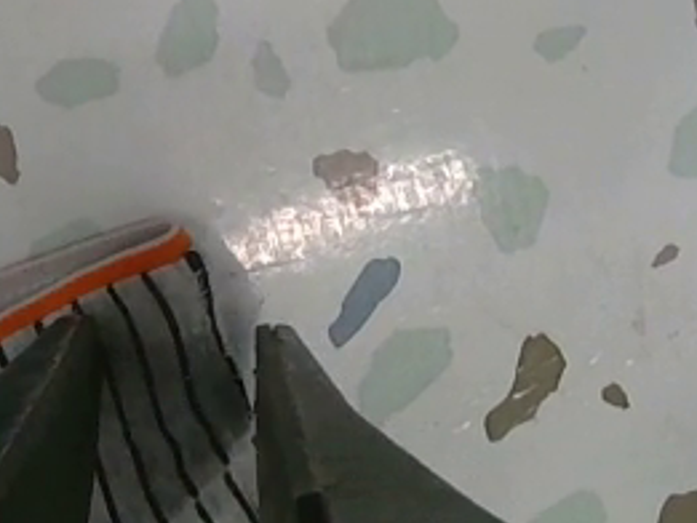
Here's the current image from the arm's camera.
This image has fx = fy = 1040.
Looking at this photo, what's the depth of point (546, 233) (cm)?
17.3 cm.
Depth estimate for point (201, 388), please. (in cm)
16.0 cm.
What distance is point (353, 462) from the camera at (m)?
0.095 m.
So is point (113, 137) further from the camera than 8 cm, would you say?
Yes.
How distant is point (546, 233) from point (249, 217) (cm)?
4.9 cm.
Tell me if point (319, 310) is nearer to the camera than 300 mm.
Yes.
